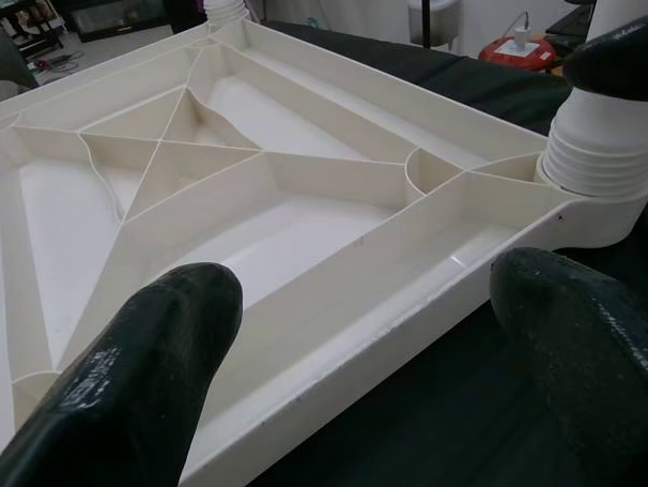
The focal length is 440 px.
From this vantage point, how far off is pixel [20, 399]? No need to be exact.
Approximately 15 cm
What is the range offset of pixel [426, 94] behind pixel [122, 249]? No need to be exact.
Approximately 6 cm
If I'm looking through this camera, how far away is pixel [386, 411]? No need to be exact.
Approximately 17 cm
Find the distance between pixel [246, 164] and the camera. No need to be exact.
Approximately 24 cm
Estimate the distance between the camera and pixel [294, 131]. No need to be exact.
Approximately 32 cm
What's the camera's distance to pixel [633, 319]? No need to be exact.
Approximately 6 cm
Tell me how far it is between pixel [122, 249] and pixel [426, 94]. No need to be exact.
Approximately 20 cm
What is the Euclidean distance between pixel [294, 131] and pixel [20, 399]? No need to be exact.
Approximately 23 cm
